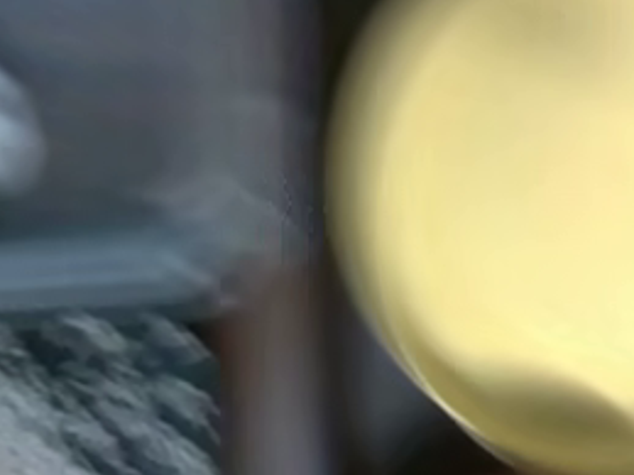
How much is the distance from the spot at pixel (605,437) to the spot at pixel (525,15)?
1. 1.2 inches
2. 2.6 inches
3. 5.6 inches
3
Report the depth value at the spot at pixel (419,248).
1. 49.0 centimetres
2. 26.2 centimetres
2
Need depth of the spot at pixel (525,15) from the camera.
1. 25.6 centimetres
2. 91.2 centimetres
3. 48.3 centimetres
1
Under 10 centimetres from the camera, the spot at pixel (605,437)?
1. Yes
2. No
2
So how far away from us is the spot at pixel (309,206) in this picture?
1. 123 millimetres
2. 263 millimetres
2
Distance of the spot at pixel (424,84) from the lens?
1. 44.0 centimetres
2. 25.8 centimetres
2
